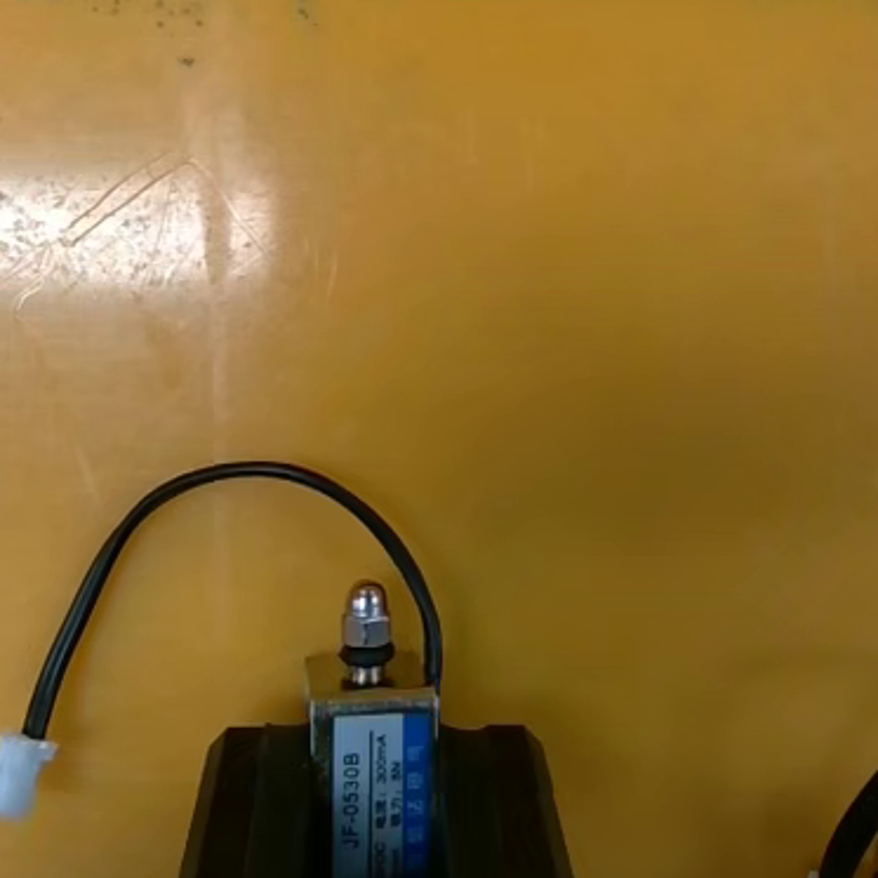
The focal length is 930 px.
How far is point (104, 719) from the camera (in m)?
0.109
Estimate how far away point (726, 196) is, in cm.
11.4
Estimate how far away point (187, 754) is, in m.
0.109
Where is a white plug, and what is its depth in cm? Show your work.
Location: (15, 770)
Edges: (1, 819), (29, 737)
Size in the image = sqrt((29 - 1)^2 + (819 - 737)^2) = 87 px
Actual size ≈ 1.1 cm
Depth = focal length * actual size / size in the image = 930 * 1.1 / 87 = 11.8 cm
